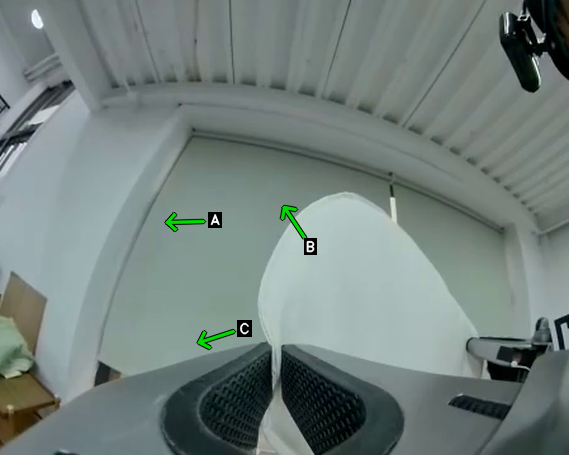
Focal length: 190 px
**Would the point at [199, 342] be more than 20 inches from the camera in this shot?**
Yes

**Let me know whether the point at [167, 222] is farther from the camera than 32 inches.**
Yes

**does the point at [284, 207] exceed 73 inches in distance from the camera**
No

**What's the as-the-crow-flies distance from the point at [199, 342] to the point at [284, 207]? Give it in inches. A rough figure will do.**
It's about 38 inches.

